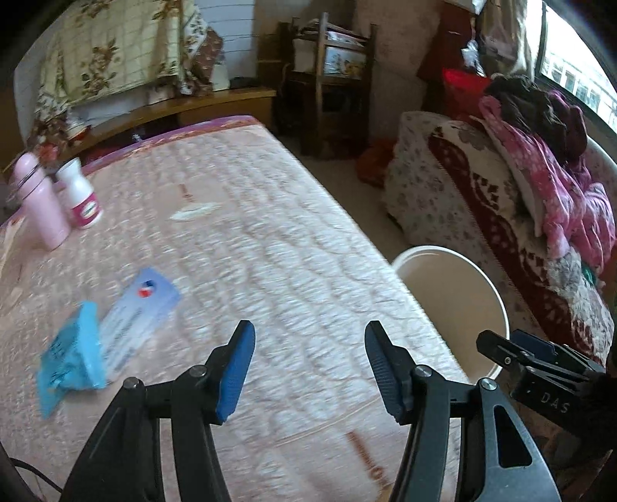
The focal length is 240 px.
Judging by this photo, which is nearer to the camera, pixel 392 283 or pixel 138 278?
pixel 138 278

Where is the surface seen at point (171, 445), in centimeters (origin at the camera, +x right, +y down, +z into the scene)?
(-10.3, 13.6, 11.6)

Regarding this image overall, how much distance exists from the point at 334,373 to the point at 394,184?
0.88m

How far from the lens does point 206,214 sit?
276 millimetres

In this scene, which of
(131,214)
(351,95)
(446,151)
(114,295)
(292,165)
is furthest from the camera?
(351,95)

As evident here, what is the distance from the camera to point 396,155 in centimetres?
80.2

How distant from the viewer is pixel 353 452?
129mm

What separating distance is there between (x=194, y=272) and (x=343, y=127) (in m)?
1.30

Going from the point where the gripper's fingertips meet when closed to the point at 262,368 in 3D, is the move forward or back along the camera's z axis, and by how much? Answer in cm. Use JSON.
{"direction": "forward", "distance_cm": 3.8}

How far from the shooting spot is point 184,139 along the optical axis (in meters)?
0.44

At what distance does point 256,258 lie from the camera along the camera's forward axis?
237 mm

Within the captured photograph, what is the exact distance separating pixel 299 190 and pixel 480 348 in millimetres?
289

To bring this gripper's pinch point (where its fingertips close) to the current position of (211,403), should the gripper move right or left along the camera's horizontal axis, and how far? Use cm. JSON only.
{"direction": "left", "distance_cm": 3.0}

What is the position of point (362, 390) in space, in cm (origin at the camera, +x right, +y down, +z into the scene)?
(4.2, 9.8, 16.2)

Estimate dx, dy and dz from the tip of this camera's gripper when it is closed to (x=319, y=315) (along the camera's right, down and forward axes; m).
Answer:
(0.010, 0.009, 0.073)

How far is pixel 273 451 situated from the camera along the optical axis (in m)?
0.13

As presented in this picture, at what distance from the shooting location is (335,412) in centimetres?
15.0

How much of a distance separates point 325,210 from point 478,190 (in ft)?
1.69

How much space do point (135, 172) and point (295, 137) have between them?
135.2 centimetres

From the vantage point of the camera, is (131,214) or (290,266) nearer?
(290,266)

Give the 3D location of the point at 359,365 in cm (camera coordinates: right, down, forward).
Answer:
(4.1, 8.1, 17.5)

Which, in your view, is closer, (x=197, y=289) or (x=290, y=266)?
(x=197, y=289)

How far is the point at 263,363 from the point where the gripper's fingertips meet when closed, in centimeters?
6.8

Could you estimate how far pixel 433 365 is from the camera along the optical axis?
6.89 inches

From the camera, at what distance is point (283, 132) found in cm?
148.4

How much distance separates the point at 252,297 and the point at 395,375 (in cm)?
15.7

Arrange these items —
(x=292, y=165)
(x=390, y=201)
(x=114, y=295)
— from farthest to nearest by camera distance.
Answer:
(x=390, y=201) → (x=292, y=165) → (x=114, y=295)
